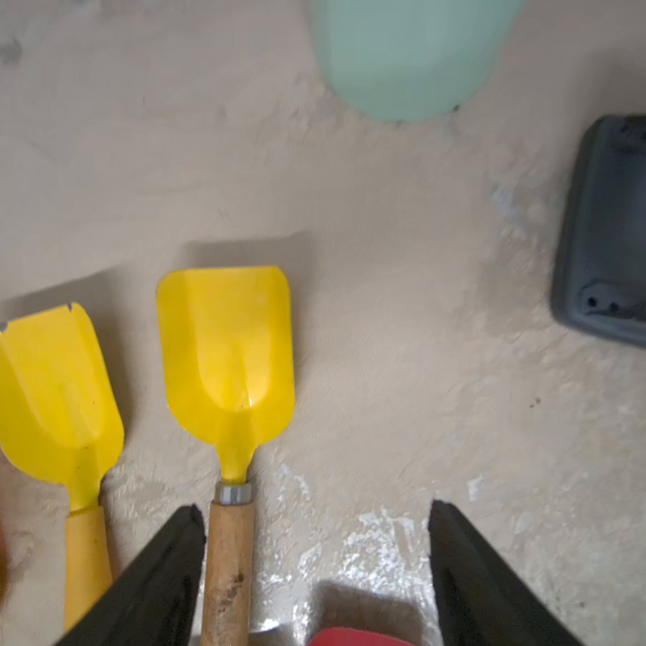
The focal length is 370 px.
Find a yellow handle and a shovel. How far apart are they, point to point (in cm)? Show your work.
Yellow handle: at (88, 571), depth ≈ 18.9 cm
Shovel: at (34, 359), depth ≈ 20.2 cm
Difference in the image plane ≈ 10.7 cm
Depth difference = 20.2 - 18.9 = 1.3 cm
Straight-line distance = √(difference in the image plane² + depth difference²) = √(10.7² + 1.3²) = 10.8 cm
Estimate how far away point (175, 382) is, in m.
0.196
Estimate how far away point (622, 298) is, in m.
0.179
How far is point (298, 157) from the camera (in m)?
0.216
